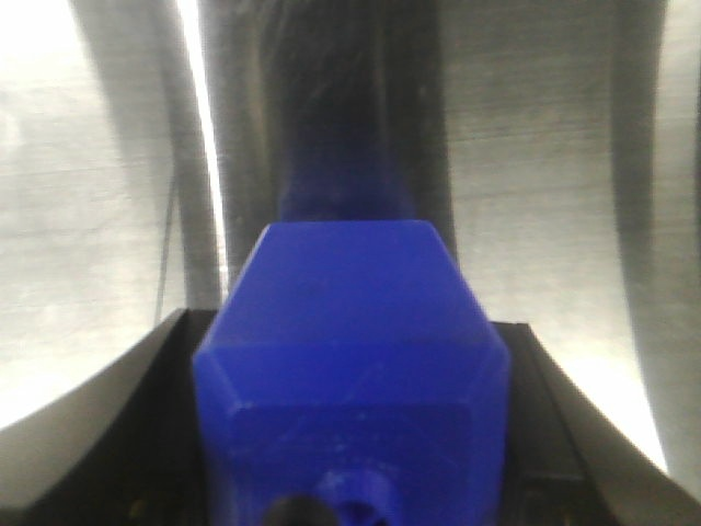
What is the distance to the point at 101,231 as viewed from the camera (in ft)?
0.526

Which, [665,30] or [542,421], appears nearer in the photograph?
[542,421]

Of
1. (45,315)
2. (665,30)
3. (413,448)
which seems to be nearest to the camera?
(413,448)

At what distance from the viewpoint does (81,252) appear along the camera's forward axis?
0.162 meters

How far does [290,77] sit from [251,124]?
1.7 cm

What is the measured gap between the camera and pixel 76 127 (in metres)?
0.151

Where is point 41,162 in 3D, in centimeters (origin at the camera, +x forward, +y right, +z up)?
(15.5, -8.4, 2.2)

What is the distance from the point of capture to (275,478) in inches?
2.91

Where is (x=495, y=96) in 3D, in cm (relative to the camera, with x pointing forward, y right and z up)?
(14.7, 4.3, 3.8)

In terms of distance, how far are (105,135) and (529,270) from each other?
127 millimetres

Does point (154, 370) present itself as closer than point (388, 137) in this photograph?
Yes

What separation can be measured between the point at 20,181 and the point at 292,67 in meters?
0.085

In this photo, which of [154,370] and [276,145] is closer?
[154,370]

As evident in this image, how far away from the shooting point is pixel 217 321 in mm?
82

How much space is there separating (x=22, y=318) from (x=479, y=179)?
0.140 metres

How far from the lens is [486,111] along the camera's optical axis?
14.8 centimetres

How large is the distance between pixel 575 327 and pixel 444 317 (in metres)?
0.100

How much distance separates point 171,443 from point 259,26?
10.5 centimetres

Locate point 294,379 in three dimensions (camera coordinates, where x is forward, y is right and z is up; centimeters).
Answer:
(7.2, -0.6, -1.9)

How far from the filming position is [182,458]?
7.7cm

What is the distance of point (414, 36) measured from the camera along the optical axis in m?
0.144

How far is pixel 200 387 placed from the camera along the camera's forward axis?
0.244 feet

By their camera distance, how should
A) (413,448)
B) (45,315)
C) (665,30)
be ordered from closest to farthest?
1. (413,448)
2. (665,30)
3. (45,315)
